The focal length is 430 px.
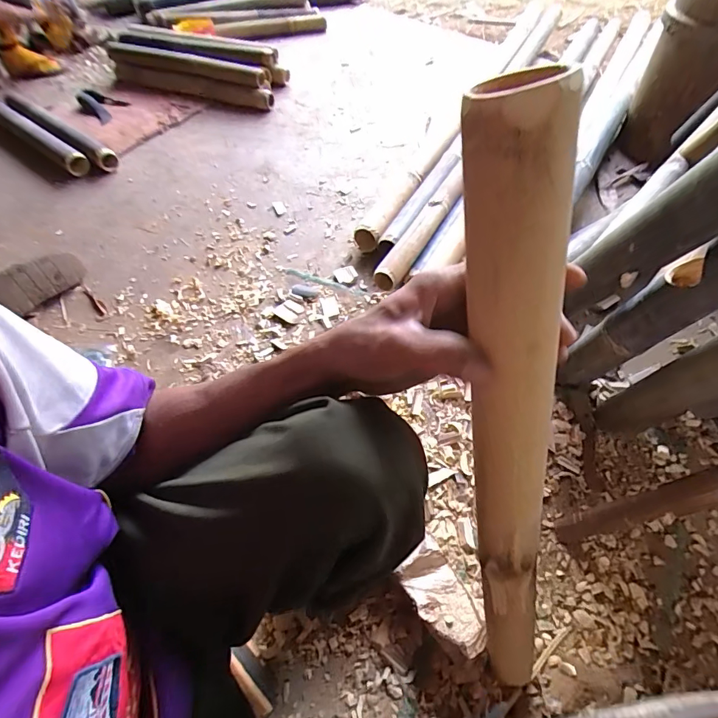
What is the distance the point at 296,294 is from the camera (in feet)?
3.13

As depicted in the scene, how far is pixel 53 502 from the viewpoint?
9.95 inches

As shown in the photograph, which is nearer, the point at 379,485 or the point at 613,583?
the point at 379,485

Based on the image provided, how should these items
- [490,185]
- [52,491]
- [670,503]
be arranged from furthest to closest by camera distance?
[670,503], [52,491], [490,185]

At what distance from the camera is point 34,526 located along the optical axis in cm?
23.4

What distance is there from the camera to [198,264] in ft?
3.39

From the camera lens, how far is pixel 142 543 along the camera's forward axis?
1.079 feet

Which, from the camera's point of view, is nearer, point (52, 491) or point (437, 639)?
point (52, 491)

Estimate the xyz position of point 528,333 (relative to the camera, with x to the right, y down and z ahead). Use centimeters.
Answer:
(9.8, -1.5, 24.9)

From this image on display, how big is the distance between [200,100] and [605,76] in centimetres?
136.2

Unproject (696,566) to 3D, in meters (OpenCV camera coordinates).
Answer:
(0.488, 0.301, 0.623)

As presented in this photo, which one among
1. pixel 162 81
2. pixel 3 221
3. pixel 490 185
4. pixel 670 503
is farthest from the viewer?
pixel 162 81

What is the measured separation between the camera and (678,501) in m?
0.55

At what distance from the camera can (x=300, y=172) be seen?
1250 mm

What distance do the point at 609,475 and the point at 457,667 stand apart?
379 mm

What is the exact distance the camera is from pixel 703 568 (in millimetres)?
621

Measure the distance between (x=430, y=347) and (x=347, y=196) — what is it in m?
1.00

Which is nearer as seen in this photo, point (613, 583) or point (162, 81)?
point (613, 583)

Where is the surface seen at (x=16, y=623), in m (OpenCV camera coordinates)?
(-0.160, 0.124, 0.201)

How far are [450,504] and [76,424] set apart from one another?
0.56m

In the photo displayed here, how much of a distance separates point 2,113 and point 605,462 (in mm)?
1906

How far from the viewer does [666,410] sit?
62.4 cm

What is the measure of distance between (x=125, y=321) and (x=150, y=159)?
2.119ft
